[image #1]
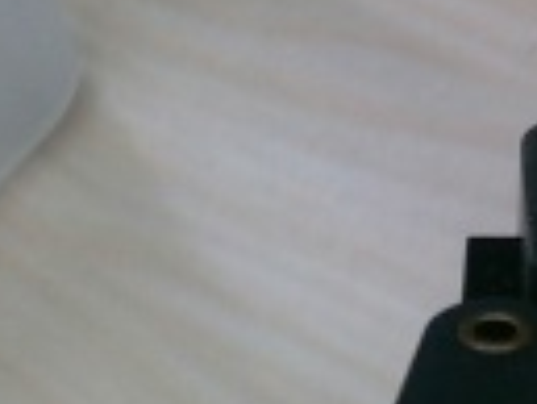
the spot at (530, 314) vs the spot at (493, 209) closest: The spot at (530, 314).
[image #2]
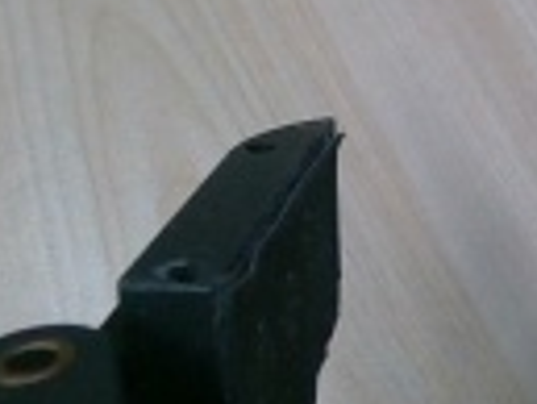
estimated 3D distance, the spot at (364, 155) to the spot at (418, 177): 11 millimeters.
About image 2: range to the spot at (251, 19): 182 millimeters.
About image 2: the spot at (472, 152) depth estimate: 156 millimeters.
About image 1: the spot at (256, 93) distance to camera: 223 millimeters.
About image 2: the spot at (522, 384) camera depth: 138 millimeters.
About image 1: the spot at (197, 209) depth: 210 millimeters.
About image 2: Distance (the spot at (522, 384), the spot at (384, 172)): 44 millimeters.
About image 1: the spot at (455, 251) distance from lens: 190 millimeters.
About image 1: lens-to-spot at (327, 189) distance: 205 millimeters.
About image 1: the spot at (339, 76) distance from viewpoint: 220 millimeters.
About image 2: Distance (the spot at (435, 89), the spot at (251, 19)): 41 millimeters.
